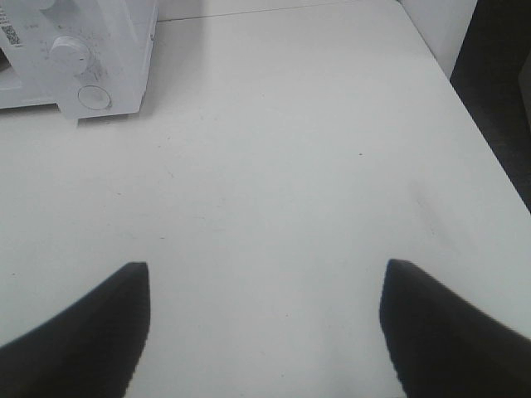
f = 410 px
I'm about to grab the round button at <93, 97>. How wide is it?
(a) 5.5 centimetres (b) 3.6 centimetres (c) 2.3 centimetres
Answer: (b) 3.6 centimetres
